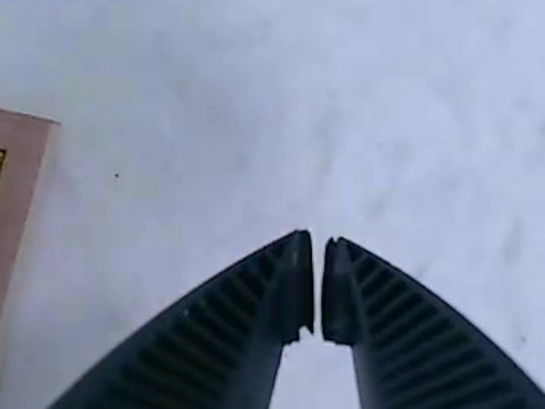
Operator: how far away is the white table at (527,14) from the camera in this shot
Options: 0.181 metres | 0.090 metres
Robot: 0.181 metres
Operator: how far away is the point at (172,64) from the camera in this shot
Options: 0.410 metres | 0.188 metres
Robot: 0.188 metres
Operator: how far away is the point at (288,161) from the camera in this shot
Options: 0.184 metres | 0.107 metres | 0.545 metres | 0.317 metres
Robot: 0.184 metres
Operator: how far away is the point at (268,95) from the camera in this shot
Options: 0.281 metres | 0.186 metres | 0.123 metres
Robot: 0.186 metres
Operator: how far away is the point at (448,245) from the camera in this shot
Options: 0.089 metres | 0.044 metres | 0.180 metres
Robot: 0.180 metres
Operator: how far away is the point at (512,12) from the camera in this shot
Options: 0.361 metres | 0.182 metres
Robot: 0.182 metres
